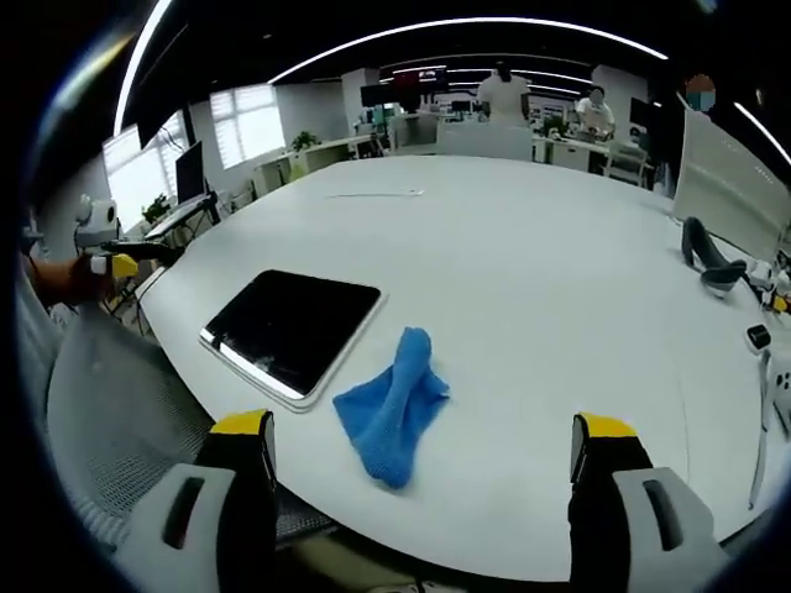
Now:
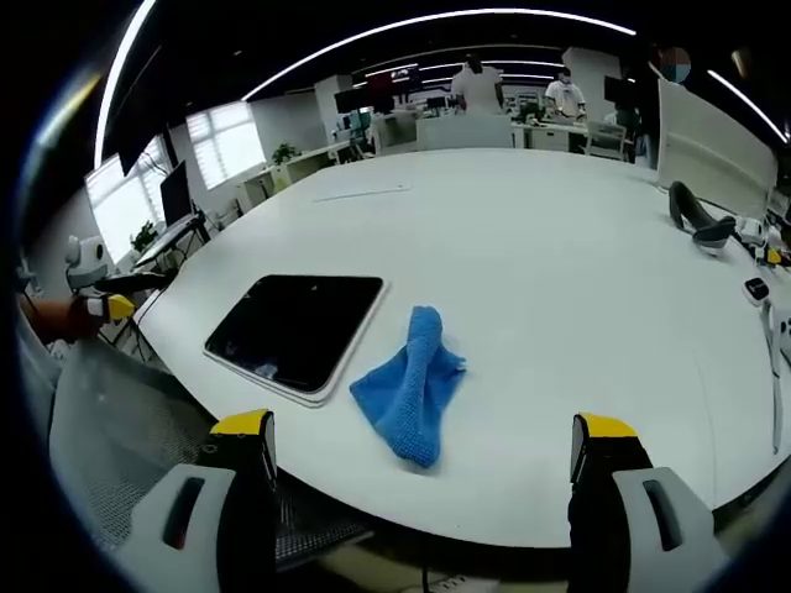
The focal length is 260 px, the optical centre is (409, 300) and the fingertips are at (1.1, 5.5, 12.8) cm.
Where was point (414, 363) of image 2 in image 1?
[397, 387]
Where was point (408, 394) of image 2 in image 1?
[388, 416]
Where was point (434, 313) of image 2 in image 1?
[424, 336]
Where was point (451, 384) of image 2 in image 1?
[432, 410]
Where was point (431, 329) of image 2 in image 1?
[419, 353]
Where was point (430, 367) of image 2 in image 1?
[413, 392]
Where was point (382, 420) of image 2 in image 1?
[360, 438]
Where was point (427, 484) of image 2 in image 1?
[398, 505]
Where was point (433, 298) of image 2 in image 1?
[427, 317]
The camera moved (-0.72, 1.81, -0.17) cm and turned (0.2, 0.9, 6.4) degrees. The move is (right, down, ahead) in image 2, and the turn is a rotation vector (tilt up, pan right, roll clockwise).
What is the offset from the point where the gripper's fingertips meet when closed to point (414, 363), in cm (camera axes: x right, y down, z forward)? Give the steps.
In image 1: (397, 387)
Lens distortion: too large to triangulate
Estimated depth ≈ 17.3 cm
Right of the camera = (x - centre x) * depth / focal length = (414 - 409) * 17.3 / 260 = 0.3 cm
Down from the camera = (y - centre y) * depth / focal length = (363 - 300) * 17.3 / 260 = 4.2 cm
From the fingertips = (right, down, depth) - fingertips = (0.3, 4.2, 17.3) - (1.1, 5.5, 12.8) = (-0.8, -1.3, 4.5) cm
Would the fingertips close on that exact spot? no
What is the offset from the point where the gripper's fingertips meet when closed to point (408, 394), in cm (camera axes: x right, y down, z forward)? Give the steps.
In image 1: (388, 416)
Lens distortion: too large to triangulate
Estimated depth ≈ 15.6 cm
Right of the camera ≈ 0.0 cm
Down from the camera ≈ 5.9 cm
From the fingertips = (right, down, depth) - fingertips = (0.0, 5.9, 15.6) - (1.1, 5.5, 12.8) = (-1.1, 0.4, 2.8) cm
Would the fingertips close on that exact spot? no
